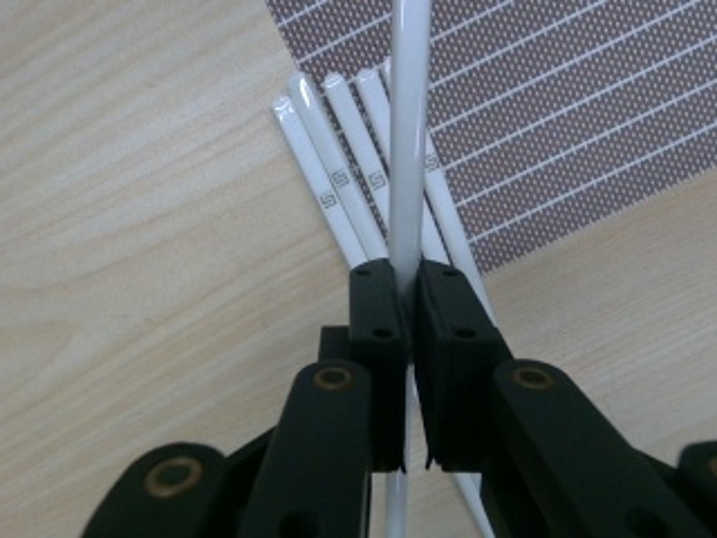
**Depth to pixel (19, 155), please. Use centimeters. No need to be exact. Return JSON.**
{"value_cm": 16}

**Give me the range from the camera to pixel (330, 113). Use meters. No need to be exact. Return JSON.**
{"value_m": 0.16}

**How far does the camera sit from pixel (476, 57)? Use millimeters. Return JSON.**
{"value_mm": 154}

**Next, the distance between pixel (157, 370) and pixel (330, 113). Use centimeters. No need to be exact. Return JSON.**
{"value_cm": 11}

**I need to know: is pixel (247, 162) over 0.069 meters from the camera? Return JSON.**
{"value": true}

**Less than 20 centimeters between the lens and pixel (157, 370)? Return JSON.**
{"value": true}

